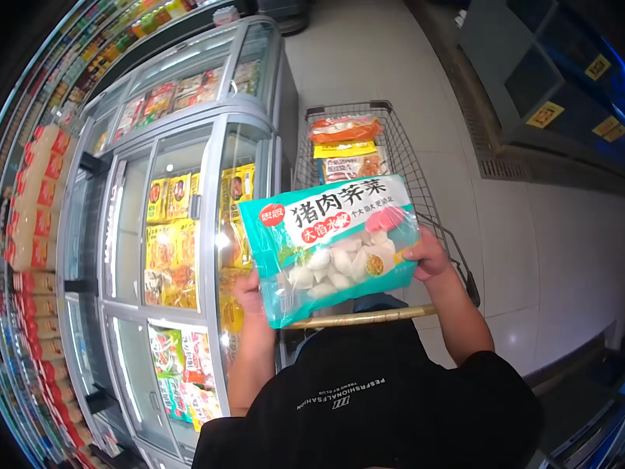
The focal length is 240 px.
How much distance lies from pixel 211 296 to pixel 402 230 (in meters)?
0.558

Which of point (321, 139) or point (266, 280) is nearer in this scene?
point (266, 280)

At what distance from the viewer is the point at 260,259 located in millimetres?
371

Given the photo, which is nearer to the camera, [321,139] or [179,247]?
[321,139]

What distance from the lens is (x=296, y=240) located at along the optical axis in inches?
14.06

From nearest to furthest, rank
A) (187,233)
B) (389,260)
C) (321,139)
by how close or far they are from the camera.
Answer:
1. (389,260)
2. (321,139)
3. (187,233)

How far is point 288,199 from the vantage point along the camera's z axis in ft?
1.270

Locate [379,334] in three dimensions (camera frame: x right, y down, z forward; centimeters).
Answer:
(16.0, 24.2, 53.0)

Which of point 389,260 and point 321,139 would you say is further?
point 321,139

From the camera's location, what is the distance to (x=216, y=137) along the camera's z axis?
2.444 ft

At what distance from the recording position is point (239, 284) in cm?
36.6

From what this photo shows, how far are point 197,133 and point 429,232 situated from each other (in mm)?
857

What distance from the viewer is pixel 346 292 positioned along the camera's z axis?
36.3 centimetres

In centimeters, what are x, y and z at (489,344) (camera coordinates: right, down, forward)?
(32.9, 20.4, 32.2)

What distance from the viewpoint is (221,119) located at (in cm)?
74.8

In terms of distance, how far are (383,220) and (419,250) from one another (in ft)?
0.243

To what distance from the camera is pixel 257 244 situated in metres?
0.386

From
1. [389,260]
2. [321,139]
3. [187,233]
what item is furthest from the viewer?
[187,233]

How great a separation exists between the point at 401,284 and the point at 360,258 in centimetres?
8.8

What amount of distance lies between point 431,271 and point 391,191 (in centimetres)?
15.0

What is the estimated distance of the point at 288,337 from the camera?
1.674 m

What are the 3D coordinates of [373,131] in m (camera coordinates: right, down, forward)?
(0.219, -0.380, 0.799)

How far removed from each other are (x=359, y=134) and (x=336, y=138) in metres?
0.093
